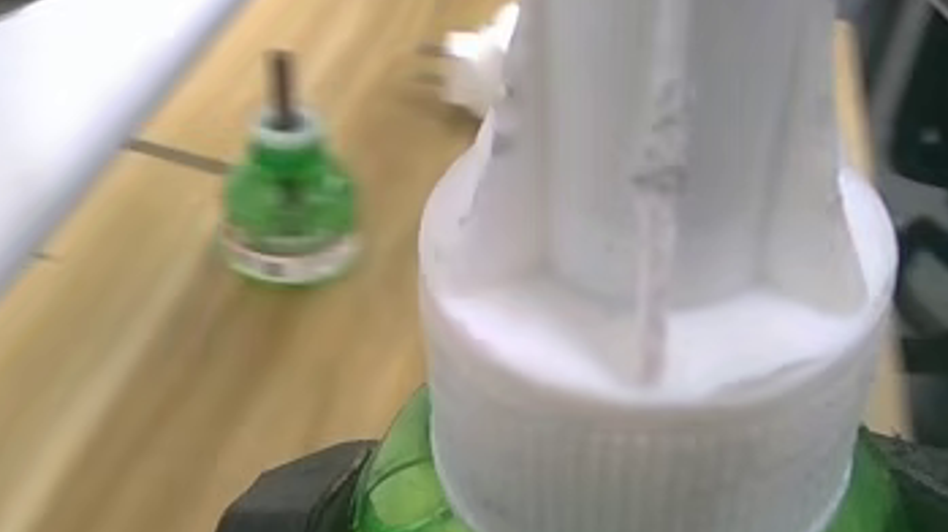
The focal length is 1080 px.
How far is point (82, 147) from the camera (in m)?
0.40
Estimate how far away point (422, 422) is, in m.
0.08
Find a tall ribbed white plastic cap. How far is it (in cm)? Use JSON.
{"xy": [658, 261], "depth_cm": 5.6}
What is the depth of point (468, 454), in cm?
6.4
